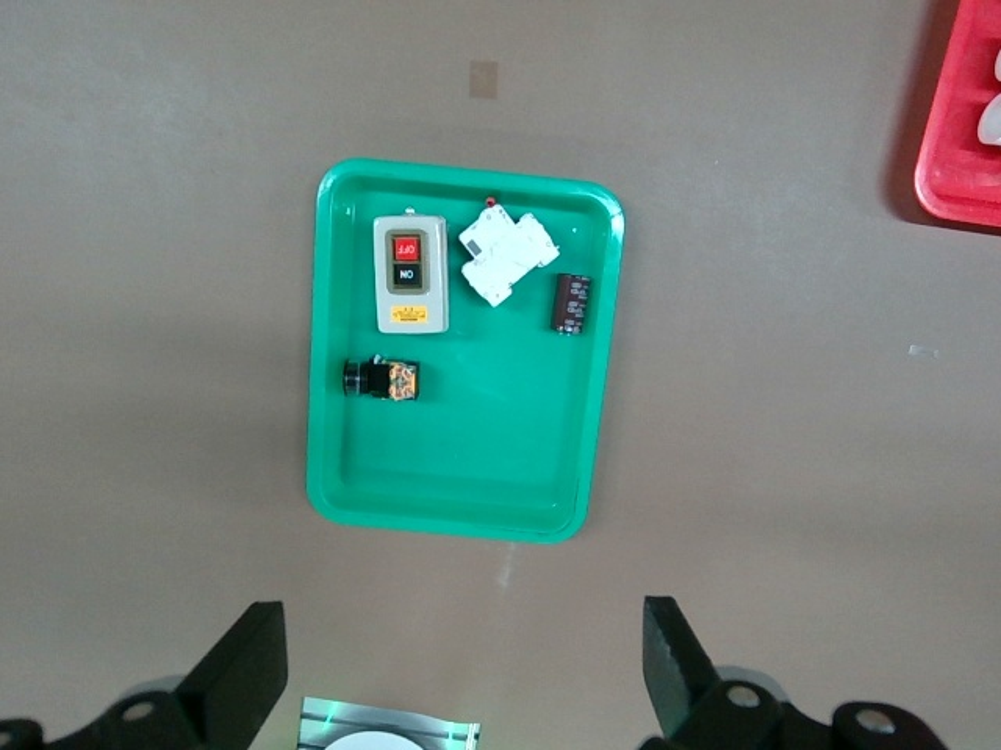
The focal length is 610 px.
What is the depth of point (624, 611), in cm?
62.4
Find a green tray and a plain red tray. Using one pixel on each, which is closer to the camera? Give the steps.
Green tray: pixel (488, 457), depth ≈ 58.7 cm
Plain red tray: pixel (957, 178), depth ≈ 52.7 cm
Depths: 52.7 < 58.7
Closer to the camera: plain red tray
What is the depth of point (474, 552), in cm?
61.0
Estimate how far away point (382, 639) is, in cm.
63.3
